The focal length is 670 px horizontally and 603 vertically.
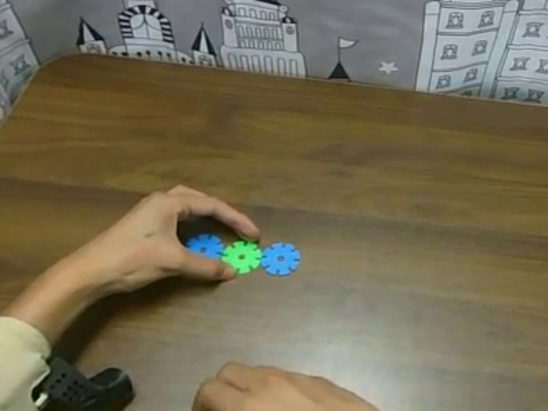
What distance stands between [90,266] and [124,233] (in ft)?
0.111

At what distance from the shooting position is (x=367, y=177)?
2.043 feet

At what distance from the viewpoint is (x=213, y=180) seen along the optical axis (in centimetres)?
63.2

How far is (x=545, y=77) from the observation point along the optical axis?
67.2 cm

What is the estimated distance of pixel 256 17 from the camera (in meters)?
0.642

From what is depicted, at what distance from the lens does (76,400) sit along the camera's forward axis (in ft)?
1.594

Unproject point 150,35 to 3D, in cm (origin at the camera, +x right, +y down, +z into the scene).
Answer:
(-12.6, -19.6, 71.0)

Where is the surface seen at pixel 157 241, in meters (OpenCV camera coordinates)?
(-0.083, 0.027, 0.521)

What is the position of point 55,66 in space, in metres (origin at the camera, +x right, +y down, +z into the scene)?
(-0.218, -0.159, 0.722)

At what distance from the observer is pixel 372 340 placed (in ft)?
1.756

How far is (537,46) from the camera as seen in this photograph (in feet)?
2.082

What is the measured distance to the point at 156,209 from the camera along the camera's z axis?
532 mm

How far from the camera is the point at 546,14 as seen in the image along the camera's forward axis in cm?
60.0

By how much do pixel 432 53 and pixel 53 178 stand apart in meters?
0.370
